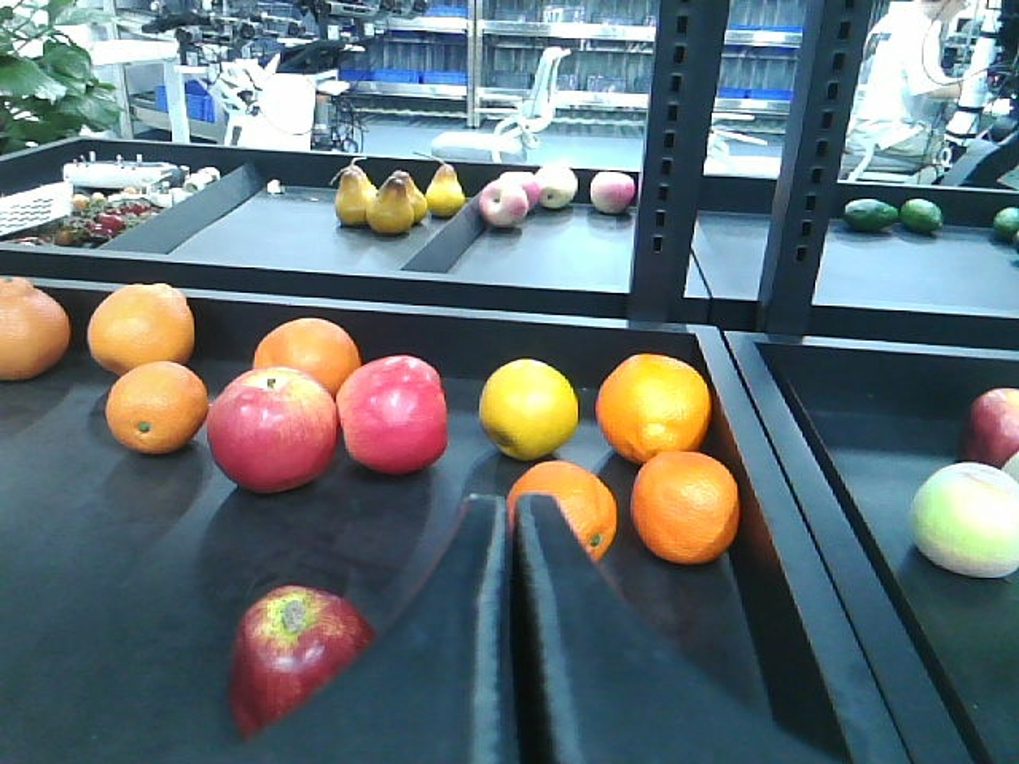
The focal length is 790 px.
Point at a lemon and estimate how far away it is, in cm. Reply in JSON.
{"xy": [529, 409], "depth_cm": 63.3}
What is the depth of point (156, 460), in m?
0.647
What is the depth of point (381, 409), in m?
0.594
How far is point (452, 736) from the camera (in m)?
0.061
